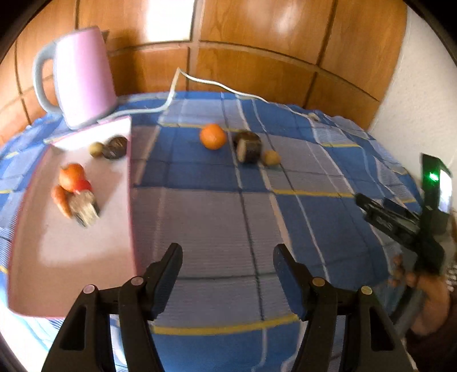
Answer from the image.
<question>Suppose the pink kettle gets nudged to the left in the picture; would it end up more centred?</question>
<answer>no</answer>
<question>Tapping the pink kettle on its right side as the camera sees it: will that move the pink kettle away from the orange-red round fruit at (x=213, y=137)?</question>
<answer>yes</answer>
